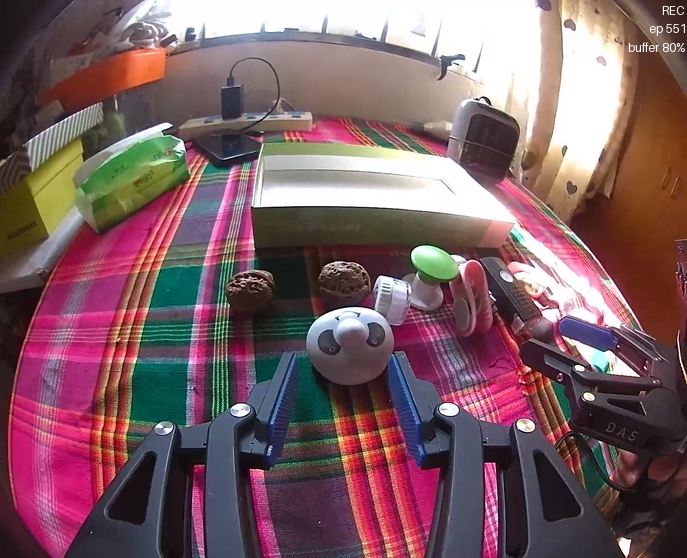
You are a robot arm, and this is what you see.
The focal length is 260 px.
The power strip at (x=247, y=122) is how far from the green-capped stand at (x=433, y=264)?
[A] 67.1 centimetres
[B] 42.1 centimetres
[B] 42.1 centimetres
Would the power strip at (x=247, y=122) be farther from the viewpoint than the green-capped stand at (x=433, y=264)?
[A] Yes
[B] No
[A] Yes
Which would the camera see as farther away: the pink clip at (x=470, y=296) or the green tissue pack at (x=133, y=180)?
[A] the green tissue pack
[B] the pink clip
[A] the green tissue pack
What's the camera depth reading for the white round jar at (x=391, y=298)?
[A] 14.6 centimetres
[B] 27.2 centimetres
[A] 14.6 centimetres
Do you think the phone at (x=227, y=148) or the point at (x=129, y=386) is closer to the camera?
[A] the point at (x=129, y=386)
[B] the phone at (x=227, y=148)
[A] the point at (x=129, y=386)
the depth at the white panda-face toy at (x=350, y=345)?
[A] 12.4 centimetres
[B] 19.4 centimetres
[A] 12.4 centimetres
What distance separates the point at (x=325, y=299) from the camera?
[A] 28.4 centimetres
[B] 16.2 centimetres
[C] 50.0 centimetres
[B] 16.2 centimetres
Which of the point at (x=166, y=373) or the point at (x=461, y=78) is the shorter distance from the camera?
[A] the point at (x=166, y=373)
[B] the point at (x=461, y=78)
[A] the point at (x=166, y=373)
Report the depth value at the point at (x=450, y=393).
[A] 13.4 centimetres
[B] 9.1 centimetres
[A] 13.4 centimetres
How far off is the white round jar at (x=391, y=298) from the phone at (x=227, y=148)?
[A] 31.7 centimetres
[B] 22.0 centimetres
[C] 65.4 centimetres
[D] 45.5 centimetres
[A] 31.7 centimetres
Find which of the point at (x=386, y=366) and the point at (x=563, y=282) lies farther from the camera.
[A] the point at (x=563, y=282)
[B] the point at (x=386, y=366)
[A] the point at (x=563, y=282)
